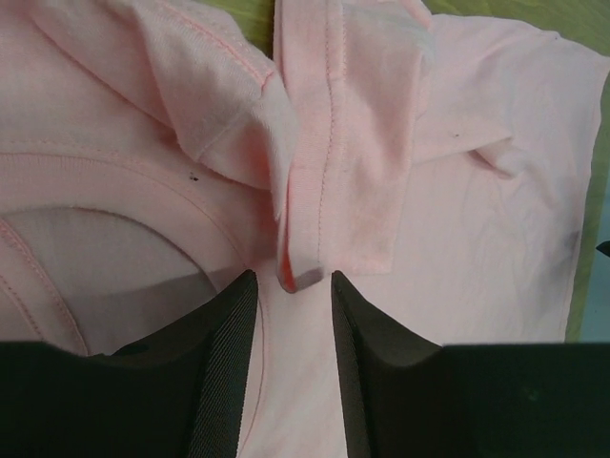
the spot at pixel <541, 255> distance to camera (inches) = 16.0
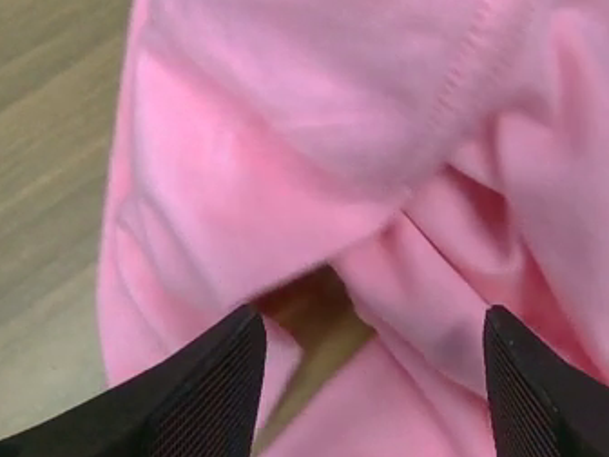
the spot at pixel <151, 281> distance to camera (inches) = 7.9
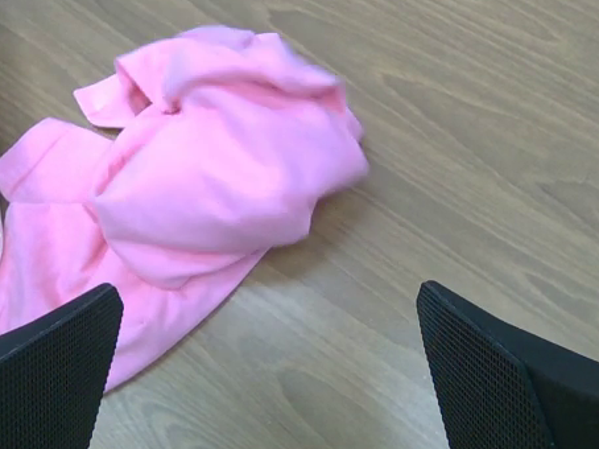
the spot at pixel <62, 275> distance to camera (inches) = 13.6
